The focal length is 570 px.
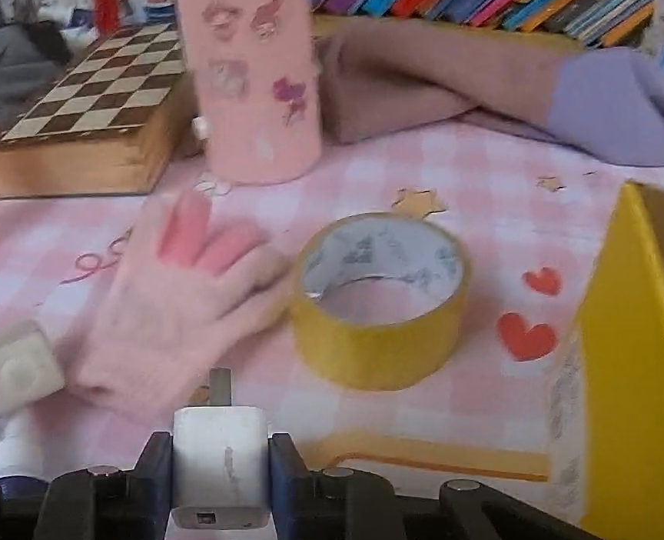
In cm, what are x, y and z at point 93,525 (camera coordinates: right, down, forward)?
(-3.3, 3.6, 7.0)

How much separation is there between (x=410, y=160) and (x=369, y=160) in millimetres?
32

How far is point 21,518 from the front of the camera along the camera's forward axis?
7.3 centimetres

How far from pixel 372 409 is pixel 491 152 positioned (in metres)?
0.259

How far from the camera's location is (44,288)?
0.330 m

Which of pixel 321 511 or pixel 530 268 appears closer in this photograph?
pixel 321 511

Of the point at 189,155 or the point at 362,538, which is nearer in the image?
the point at 362,538

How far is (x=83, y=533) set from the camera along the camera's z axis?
0.067 metres

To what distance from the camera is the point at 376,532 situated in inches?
3.00

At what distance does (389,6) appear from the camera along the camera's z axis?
0.562m

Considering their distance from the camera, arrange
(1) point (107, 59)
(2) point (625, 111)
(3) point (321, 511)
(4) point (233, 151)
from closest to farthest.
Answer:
(3) point (321, 511)
(4) point (233, 151)
(2) point (625, 111)
(1) point (107, 59)

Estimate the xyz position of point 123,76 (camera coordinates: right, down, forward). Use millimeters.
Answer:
(-176, -173, 460)

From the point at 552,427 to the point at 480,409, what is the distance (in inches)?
1.47

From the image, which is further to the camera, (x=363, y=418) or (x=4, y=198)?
(x=4, y=198)

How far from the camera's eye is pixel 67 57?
583 mm

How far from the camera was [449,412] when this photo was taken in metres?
0.265

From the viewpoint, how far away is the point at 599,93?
1.394 ft

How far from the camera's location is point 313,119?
399 mm

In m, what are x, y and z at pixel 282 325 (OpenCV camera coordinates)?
(-0.026, 0.029, 0.307)

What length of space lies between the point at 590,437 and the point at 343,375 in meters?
0.123

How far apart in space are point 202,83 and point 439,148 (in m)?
0.188

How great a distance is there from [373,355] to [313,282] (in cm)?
5.8

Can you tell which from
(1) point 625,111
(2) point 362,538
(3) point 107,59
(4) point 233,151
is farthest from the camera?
(3) point 107,59
